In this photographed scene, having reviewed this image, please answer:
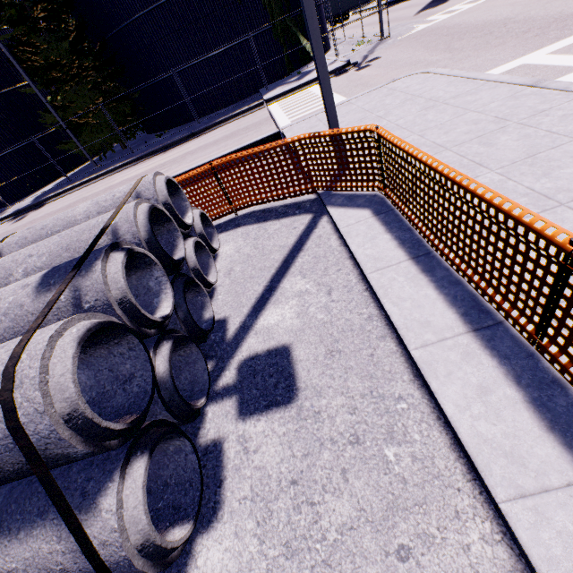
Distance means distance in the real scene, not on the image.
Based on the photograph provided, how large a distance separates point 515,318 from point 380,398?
1.43 m

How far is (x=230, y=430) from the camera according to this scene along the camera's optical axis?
305 centimetres

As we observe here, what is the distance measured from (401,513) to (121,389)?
2520 millimetres

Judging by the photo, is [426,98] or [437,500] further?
[426,98]

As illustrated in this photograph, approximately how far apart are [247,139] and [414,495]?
13.1m

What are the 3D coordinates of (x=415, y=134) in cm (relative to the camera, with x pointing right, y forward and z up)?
(286, 634, 336)

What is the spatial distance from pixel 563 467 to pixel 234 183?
6.40 m

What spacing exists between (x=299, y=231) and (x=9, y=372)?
440cm

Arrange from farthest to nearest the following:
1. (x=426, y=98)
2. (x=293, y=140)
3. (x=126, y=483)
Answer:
(x=426, y=98) → (x=293, y=140) → (x=126, y=483)

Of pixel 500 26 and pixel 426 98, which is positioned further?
pixel 500 26

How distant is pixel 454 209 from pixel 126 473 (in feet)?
12.4

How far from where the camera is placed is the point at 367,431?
102 inches

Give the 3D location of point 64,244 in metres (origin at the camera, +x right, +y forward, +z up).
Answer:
(-2.75, 3.54, 0.51)

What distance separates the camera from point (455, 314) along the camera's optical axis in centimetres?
296

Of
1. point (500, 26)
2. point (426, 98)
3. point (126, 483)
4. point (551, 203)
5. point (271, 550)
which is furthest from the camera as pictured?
point (500, 26)

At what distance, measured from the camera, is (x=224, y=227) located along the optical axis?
6.61 metres

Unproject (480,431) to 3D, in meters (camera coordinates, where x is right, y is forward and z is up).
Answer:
(1.49, 2.20, -1.11)

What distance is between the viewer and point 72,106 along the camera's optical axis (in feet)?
65.1

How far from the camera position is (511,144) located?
15.8ft

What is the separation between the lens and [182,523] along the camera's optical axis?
2.47m

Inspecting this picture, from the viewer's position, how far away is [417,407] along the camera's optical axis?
260 centimetres

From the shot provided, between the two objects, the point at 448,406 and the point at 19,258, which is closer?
the point at 448,406

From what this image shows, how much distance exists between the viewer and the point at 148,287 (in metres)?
3.48
